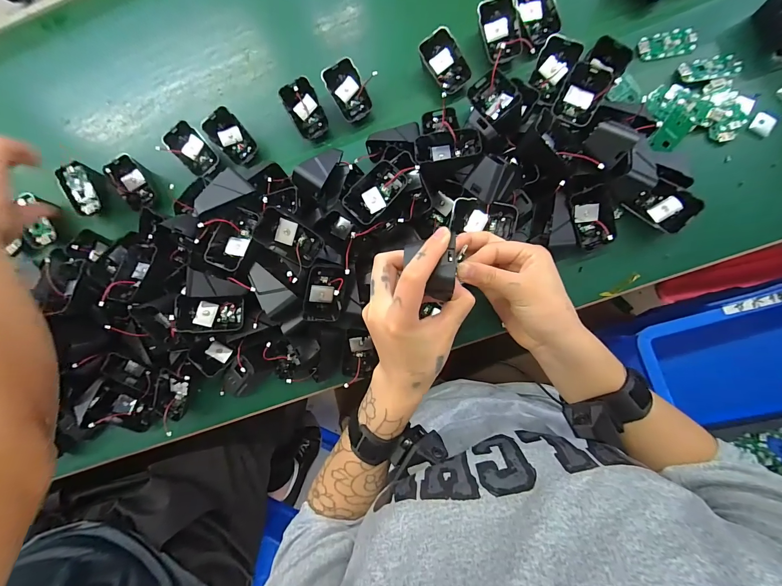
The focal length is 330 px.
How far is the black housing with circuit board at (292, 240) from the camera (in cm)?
36.1
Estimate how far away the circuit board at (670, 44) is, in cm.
40.3
